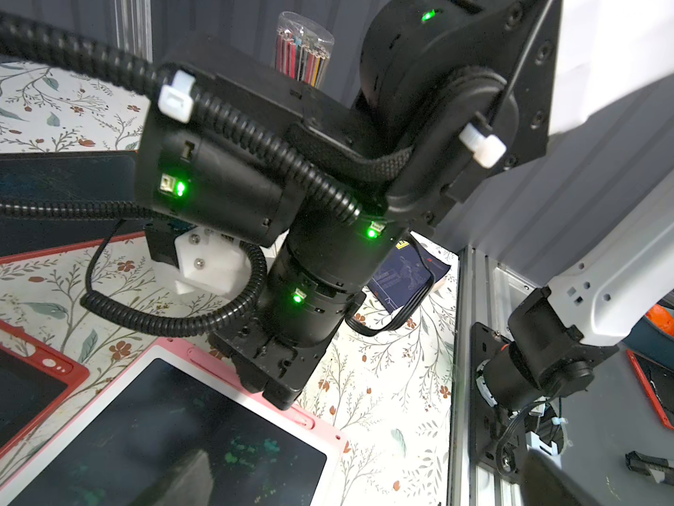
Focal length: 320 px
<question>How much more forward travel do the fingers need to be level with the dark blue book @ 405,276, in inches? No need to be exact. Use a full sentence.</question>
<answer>To be level with the dark blue book @ 405,276, the gripper must still advance 14 inches.</answer>
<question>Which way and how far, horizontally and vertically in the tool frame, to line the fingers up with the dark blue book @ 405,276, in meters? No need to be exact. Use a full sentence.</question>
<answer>Aligning the claw with the dark blue book @ 405,276 in the gripper's own frame takes 0.06 meters to the right and 0.11 meters down.</answer>
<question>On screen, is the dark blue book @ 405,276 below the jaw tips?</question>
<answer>No.</answer>
